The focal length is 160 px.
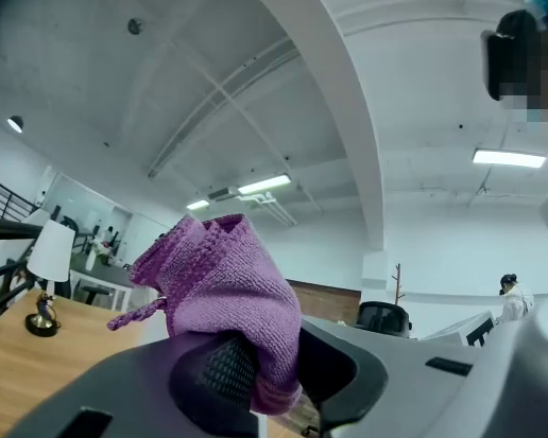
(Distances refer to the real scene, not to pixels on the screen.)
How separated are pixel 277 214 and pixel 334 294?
2161 millimetres

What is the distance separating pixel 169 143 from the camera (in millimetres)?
3202

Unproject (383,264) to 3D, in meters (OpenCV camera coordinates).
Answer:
(1.893, 0.747, 2.362)

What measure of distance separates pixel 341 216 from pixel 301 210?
1.05 m

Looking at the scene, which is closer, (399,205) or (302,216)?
(399,205)

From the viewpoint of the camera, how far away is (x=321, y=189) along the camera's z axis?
3.38 m

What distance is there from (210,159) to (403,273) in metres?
4.65

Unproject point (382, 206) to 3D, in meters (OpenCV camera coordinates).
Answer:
(1.130, -0.154, 1.493)

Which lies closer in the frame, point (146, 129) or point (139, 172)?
point (146, 129)

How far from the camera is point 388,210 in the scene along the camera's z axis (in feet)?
9.37

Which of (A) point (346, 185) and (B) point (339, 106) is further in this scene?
(A) point (346, 185)

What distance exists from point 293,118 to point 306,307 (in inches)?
138.93

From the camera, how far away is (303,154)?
9.315 ft

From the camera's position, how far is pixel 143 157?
4.07 m

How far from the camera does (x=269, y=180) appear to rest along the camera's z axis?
2.83m

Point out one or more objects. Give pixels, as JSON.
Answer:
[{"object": "lamp", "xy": [48, 274]}, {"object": "cloth", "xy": [220, 287]}]

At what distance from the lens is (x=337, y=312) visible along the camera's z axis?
2674 millimetres

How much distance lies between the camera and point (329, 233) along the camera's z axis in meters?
3.47
